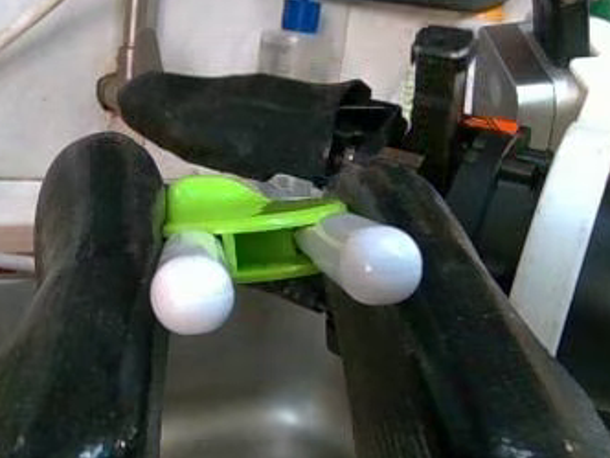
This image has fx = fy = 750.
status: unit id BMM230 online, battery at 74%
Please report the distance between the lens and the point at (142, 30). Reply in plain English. The point at (142, 30) lies at roughly 50.0 cm from the camera.
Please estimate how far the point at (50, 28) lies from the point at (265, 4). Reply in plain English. In the real scene, the point at (50, 28) and the point at (265, 4) are separated by 18.8 cm, point to point.
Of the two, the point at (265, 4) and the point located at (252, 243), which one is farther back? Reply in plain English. From the camera's viewpoint, the farther of the point at (265, 4) and the point located at (252, 243) is the point at (265, 4).
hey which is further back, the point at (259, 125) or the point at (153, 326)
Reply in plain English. Out of the point at (259, 125) and the point at (153, 326), the one further from the camera is the point at (259, 125).
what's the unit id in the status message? it's BMM230
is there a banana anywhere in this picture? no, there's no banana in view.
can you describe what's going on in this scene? black gripper fingers are around a bright green plastic piece with two white rounded-end parts sticking out of it. behind it there's a cluttered light-coloured area with black and silver equipment on the right and something clear with a blue top near the upper middle.
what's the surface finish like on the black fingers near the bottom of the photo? smooth with shiny highlights
